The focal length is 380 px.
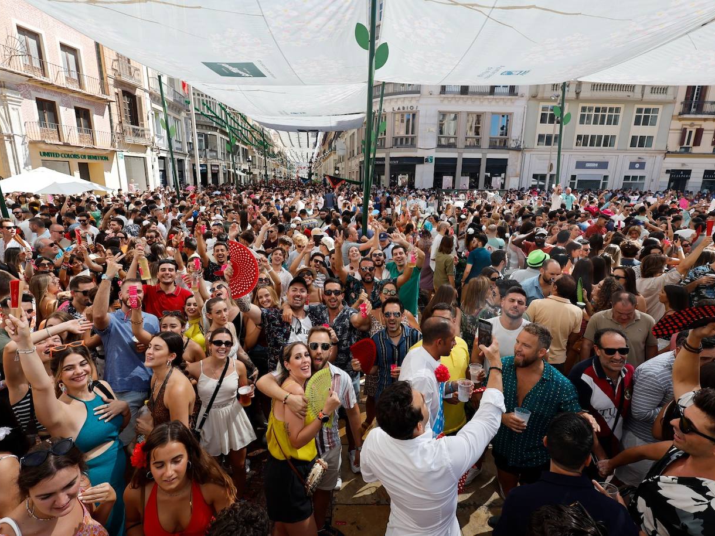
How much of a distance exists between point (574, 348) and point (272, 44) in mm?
5045

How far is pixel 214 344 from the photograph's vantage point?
307 cm

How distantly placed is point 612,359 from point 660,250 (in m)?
3.87

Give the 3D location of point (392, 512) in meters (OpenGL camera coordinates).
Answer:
(0.20, -1.42, -2.19)

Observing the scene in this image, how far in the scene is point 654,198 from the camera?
24388 mm

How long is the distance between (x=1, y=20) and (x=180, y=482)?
24494mm

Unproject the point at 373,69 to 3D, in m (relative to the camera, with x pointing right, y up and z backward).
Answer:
(0.22, 2.81, -5.32)

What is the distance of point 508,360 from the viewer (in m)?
3.05

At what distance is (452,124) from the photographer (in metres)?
34.6

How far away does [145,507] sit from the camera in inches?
82.8

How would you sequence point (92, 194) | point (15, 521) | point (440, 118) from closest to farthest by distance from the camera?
point (15, 521) < point (92, 194) < point (440, 118)

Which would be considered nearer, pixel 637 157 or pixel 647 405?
pixel 647 405

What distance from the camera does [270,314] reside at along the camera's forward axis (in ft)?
13.2

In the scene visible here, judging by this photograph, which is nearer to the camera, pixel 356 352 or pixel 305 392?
pixel 305 392

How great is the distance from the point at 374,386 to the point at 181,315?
2078mm

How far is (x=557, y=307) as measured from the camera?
3822 mm

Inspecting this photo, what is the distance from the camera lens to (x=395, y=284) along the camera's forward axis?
5.10 meters

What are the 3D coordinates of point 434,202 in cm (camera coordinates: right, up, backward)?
(329, 279, -1621)

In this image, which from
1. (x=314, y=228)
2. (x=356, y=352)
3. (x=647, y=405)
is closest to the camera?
(x=647, y=405)

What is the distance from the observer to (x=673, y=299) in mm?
3515

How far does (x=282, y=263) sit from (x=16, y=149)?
1941cm

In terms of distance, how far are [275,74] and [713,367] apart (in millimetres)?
6291

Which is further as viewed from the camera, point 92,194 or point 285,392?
point 92,194
